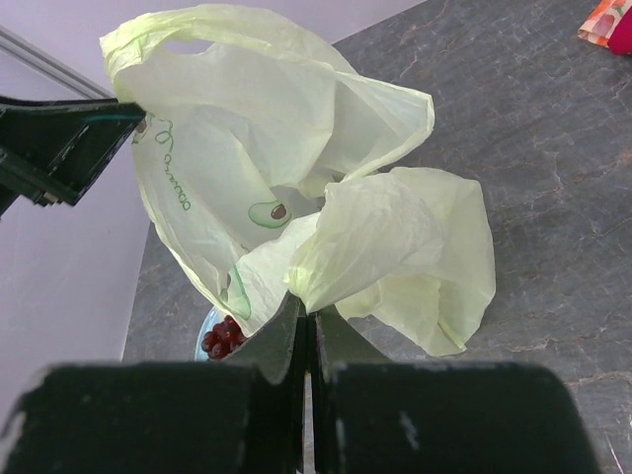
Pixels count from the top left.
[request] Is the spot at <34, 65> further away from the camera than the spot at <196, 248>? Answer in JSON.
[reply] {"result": true}
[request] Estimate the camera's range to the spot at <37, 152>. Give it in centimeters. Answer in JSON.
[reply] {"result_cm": 25.5}
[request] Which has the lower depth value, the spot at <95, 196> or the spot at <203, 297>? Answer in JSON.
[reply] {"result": "spot at <203, 297>"}
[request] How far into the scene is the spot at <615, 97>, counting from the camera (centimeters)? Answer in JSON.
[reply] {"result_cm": 41.0}
